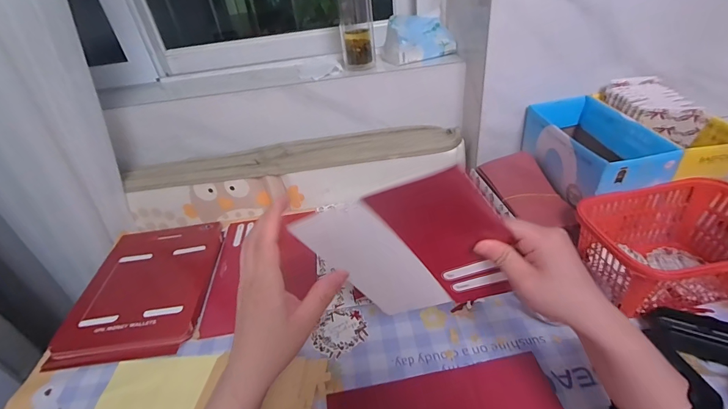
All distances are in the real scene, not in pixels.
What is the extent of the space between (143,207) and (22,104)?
0.24 metres

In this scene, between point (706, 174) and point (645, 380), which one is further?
point (706, 174)

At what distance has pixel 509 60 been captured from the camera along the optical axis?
612 millimetres

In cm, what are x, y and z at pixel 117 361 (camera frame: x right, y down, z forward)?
(-34.0, 21.6, 49.4)

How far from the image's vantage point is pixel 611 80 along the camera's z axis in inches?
25.21

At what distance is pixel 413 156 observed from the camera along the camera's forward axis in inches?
27.15

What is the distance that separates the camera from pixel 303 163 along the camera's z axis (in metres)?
0.69

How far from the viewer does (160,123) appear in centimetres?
72.9

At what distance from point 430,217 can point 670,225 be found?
1.566 ft

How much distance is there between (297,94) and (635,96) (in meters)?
0.59

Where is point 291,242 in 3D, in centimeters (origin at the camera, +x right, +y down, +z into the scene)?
(-6.8, 3.5, 33.2)

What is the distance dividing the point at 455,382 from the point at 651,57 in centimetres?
66.4

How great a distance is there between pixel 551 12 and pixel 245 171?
594mm

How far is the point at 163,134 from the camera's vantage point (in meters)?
0.74

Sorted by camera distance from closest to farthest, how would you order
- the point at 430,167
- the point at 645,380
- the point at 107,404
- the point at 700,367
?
the point at 645,380 → the point at 700,367 → the point at 107,404 → the point at 430,167

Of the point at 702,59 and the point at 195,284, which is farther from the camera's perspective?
the point at 702,59

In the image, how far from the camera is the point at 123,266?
0.62 meters

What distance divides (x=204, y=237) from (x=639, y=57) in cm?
85.0

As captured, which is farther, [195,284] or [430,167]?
[430,167]

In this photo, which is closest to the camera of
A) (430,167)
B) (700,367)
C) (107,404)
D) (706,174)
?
(700,367)

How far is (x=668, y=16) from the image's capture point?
60.5 centimetres

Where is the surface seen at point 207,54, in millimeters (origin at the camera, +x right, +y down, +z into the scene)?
(-369, -354, 842)

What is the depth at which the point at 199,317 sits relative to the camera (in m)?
0.53
